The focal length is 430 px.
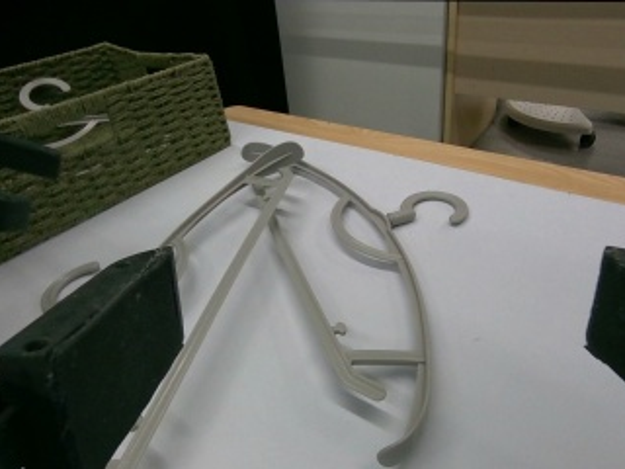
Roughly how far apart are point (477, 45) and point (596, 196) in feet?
3.659

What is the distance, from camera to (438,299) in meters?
0.317

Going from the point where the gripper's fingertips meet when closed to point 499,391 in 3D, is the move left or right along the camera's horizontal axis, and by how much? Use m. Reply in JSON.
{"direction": "right", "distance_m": 0.096}

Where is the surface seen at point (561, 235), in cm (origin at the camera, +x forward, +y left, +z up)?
(35.4, -21.8, -0.1)

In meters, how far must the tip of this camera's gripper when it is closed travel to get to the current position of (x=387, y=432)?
0.170

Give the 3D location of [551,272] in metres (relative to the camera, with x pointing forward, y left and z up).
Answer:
(0.321, -0.189, -0.030)

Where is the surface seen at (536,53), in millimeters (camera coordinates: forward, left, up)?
(1244, -685, 554)

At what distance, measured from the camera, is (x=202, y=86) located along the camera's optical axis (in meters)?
0.542

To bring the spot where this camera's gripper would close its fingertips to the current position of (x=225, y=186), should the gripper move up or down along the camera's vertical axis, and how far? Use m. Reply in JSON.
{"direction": "up", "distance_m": 0.058}

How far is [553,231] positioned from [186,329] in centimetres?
31.9

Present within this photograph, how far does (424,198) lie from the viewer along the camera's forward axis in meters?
0.426

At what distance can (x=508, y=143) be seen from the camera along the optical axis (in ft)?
5.749

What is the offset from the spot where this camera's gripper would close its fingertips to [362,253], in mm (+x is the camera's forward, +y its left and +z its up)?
(259, -27, -10)

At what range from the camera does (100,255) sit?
42.5 cm

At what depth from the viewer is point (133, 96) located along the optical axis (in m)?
0.485

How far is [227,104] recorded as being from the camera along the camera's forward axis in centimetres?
159.8

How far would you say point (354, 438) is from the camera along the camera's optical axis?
0.789ft

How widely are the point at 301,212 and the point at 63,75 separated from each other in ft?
1.528

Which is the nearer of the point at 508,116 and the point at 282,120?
the point at 282,120

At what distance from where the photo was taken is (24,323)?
0.361 meters

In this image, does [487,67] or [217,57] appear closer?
[487,67]

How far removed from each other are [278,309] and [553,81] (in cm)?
131.4

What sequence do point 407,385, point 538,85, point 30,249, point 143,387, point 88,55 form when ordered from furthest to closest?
point 538,85 > point 88,55 > point 30,249 > point 407,385 > point 143,387

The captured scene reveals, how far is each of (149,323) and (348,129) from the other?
1.856 ft

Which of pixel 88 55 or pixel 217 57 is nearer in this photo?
pixel 88 55

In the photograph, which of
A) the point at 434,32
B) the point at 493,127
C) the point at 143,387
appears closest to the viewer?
the point at 143,387
